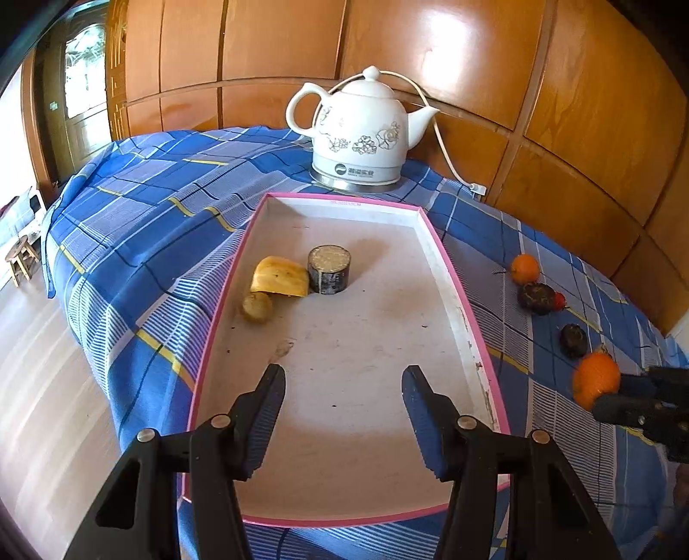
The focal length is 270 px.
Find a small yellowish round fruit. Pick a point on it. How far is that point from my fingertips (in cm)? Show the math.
Where the fingertips would meet: pixel (341, 369), depth ≈ 13.1 cm
Small yellowish round fruit: pixel (258, 308), depth ≈ 18.1 cm
Ahead = object depth − fingertip depth = 18.1 − 13.1 = 5.0 cm
Right of the fingertips ≈ -5.9 cm
Down from the fingertips ≈ -2.9 cm
Straight-line distance = √(ahead² + right² + down²) = √(5.0² + (-5.9)² + (-2.9)²) = 8.3 cm
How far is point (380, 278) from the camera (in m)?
0.24
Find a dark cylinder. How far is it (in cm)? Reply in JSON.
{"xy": [329, 269], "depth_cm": 20.5}
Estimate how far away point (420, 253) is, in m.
0.28
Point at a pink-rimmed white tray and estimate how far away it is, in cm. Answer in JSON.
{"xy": [448, 275], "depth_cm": 22.5}
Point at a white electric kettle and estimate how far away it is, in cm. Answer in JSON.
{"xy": [359, 134], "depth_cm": 30.7}
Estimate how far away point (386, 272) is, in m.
0.25
